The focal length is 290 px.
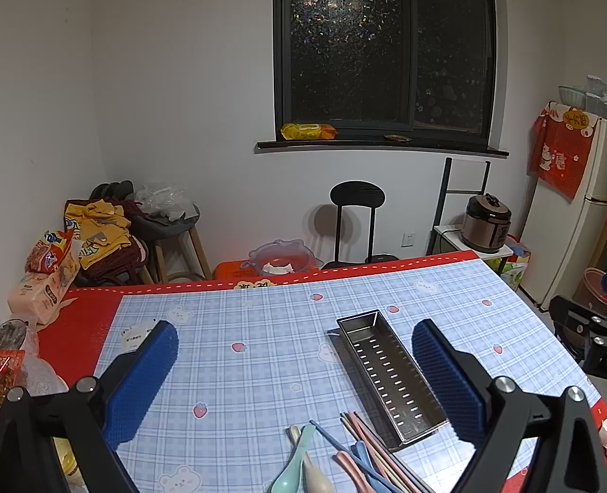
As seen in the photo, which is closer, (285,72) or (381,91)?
(285,72)

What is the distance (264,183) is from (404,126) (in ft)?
2.74

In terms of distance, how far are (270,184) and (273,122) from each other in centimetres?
29.9

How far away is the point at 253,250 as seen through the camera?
143.8 cm

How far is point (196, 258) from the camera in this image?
4.718 ft

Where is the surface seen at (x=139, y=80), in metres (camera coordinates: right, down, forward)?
(-0.716, -0.731, 0.984)

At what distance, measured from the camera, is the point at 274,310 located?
0.64 metres

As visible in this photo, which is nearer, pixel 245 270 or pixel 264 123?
pixel 264 123

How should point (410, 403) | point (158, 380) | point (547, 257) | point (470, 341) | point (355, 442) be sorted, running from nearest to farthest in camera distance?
point (158, 380) < point (355, 442) < point (410, 403) < point (470, 341) < point (547, 257)

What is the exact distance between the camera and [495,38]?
1.21 meters

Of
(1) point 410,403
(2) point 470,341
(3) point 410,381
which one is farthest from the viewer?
(2) point 470,341

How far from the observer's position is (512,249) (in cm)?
165.5

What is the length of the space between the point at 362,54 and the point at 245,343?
1.40 m

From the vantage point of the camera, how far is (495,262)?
1570 millimetres

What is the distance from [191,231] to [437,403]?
120.2 cm

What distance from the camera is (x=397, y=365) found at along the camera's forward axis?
19.92 inches

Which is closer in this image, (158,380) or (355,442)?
(158,380)

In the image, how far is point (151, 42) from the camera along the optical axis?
0.91 metres

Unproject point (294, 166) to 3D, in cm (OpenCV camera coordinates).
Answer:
(-4.2, -37.7, 134.9)

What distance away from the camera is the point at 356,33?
1157 millimetres

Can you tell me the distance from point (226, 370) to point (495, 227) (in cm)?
142.8

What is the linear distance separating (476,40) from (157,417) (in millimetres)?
2205

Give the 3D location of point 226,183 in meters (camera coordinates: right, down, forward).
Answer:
(-0.362, -0.296, 1.317)
